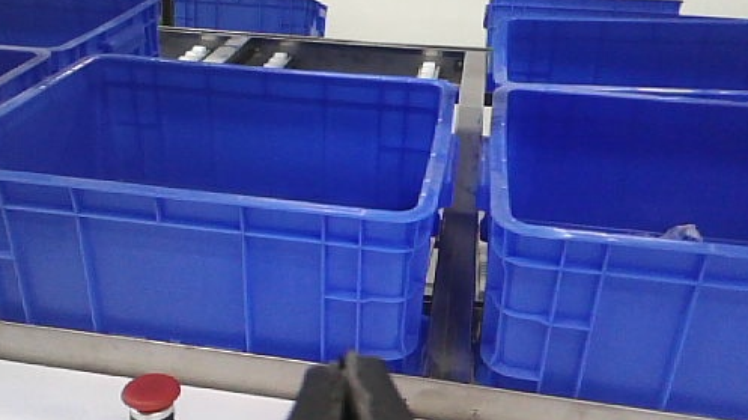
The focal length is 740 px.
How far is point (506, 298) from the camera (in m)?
0.56
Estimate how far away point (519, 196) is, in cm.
83.5
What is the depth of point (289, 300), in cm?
59.4
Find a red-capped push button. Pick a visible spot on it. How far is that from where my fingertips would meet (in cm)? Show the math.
Where the fingertips would meet: pixel (351, 418), depth ≈ 11.7 cm
Red-capped push button: pixel (151, 393), depth ≈ 49.3 cm
Forward = object depth - fingertip depth = 49.3 - 11.7 = 37.6 cm
Right of the fingertips ≈ -12.3 cm
Down from the fingertips ≈ 8.7 cm
Distance = √(forward² + right² + down²) = √(37.6² + (-12.3)² + 8.7²) = 40.5 cm
